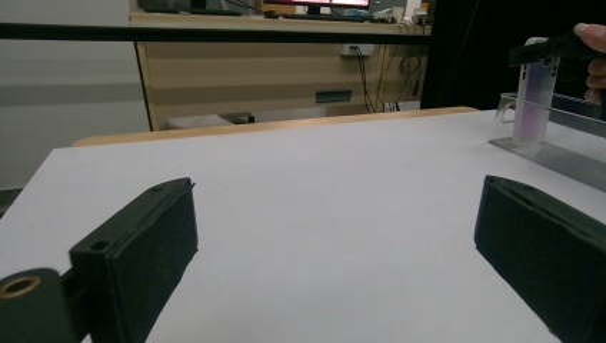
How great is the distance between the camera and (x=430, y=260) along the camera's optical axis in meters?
0.24

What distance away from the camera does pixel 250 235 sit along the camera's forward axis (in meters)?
0.26

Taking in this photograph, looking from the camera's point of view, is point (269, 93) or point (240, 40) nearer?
point (240, 40)

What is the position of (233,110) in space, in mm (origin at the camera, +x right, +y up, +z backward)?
(-345, 297, -1518)

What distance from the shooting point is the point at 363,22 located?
65.34 inches

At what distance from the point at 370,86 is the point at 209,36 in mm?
972

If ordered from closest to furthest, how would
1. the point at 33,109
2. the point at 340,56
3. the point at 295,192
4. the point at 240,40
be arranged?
the point at 295,192 → the point at 240,40 → the point at 33,109 → the point at 340,56

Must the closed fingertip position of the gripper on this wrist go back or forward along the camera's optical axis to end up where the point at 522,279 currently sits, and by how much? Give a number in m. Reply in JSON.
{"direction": "back", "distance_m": 0.032}

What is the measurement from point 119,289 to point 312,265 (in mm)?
180

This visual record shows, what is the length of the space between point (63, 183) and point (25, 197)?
32 mm

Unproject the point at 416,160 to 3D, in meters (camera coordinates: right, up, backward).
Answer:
(0.145, 0.014, -0.400)

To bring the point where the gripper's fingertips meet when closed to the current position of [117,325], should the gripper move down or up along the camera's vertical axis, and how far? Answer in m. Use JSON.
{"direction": "down", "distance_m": 0.022}

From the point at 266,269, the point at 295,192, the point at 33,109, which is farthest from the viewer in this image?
the point at 33,109

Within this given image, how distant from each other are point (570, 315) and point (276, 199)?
0.25m

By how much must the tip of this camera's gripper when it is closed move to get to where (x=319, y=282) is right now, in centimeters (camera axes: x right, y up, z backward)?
(0.1, -6.9, -9.9)

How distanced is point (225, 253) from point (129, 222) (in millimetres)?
176

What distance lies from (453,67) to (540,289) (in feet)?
5.06

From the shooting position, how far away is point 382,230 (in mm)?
268

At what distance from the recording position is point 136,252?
0.207 ft

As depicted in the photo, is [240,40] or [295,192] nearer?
[295,192]

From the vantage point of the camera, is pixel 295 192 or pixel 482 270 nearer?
pixel 482 270

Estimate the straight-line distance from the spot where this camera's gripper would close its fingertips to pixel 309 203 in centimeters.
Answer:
18.9

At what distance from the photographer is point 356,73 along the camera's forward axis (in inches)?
65.13

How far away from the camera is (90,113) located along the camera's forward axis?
4.160 feet

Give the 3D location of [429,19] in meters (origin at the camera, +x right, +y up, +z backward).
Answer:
(0.707, 0.858, -1.739)

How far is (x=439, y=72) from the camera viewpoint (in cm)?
146.1

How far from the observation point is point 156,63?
1.30 meters
